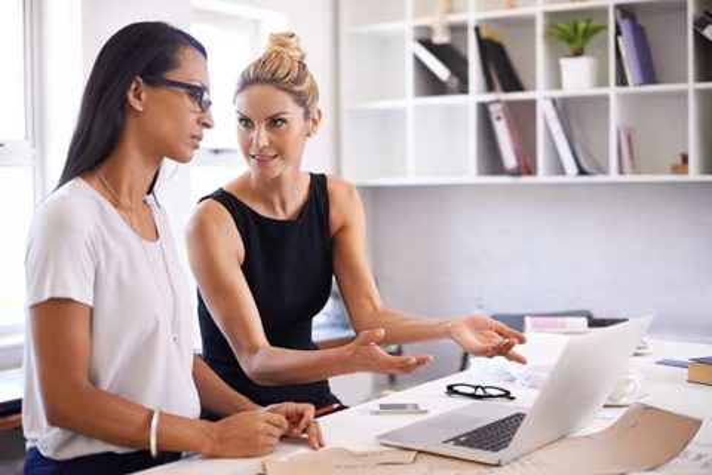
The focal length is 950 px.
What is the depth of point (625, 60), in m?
3.859
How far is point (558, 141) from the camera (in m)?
4.031
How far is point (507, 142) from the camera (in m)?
4.191
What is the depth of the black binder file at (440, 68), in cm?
438.3
